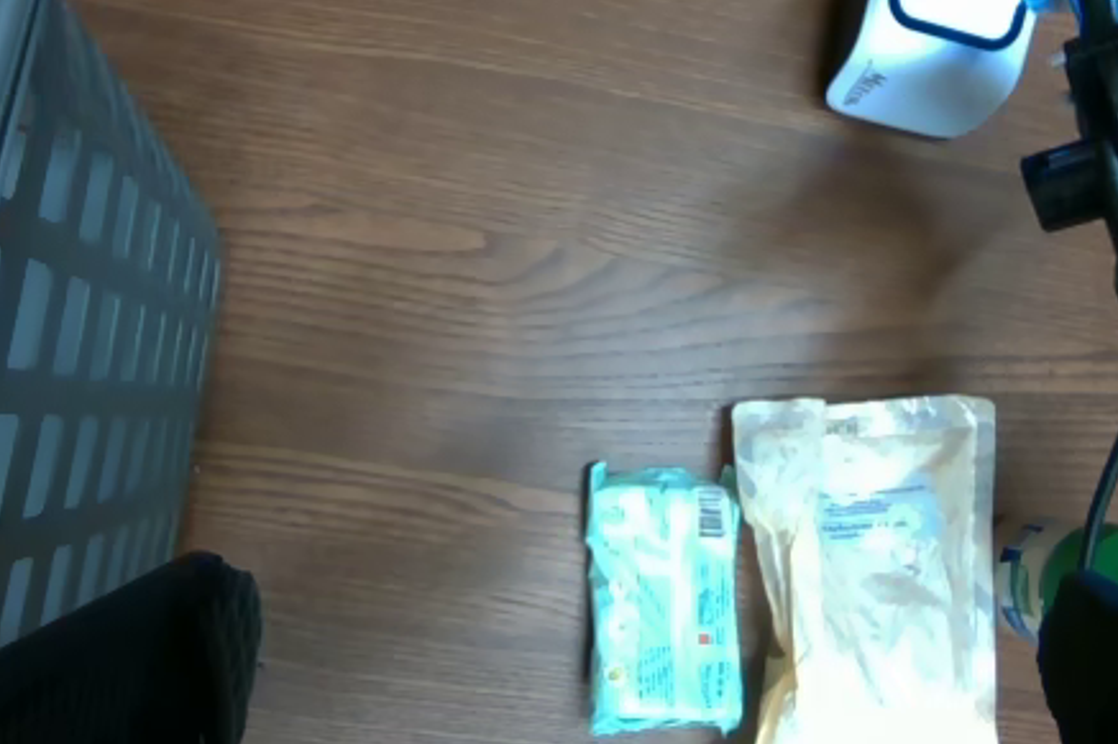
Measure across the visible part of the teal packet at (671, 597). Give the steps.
True span ≈ 6.8 cm
Edges: (593, 599), (733, 597)
Span in pixels = √((733 - 593)² + (599 - 597)²) = 140 px
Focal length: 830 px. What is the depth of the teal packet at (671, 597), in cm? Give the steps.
Depth = focal length × true span / span in pixels = 830 × 6.8 / 140 = 40.3 cm
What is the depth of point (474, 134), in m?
0.437
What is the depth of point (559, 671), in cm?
40.5
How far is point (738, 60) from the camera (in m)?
0.469
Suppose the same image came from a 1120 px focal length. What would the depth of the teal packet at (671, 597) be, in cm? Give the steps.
Depth = focal length × true span / span in pixels = 1120 × 6.8 / 140 = 54.4 cm
